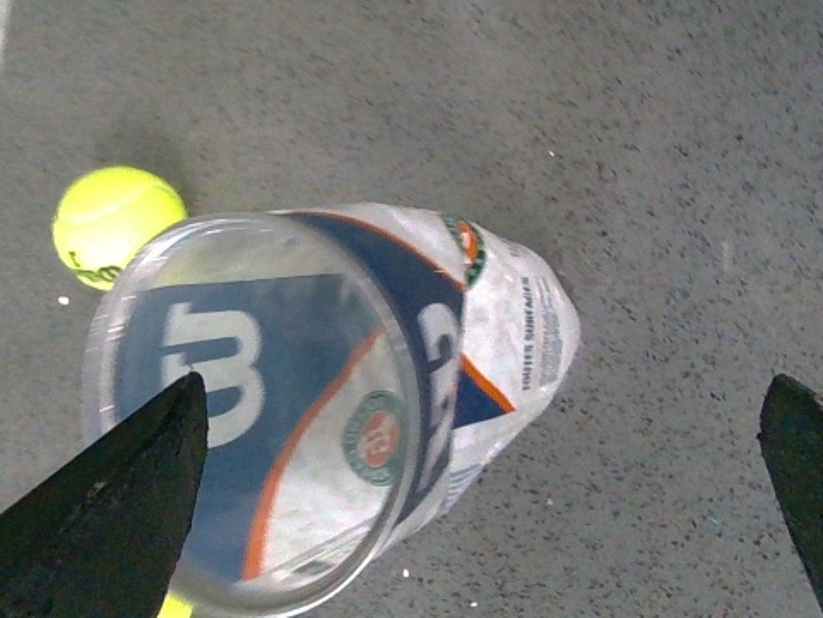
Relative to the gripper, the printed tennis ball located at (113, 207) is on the left.
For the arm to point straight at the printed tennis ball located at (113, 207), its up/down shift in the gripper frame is 83 mm down.
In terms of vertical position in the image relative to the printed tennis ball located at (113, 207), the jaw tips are further down.
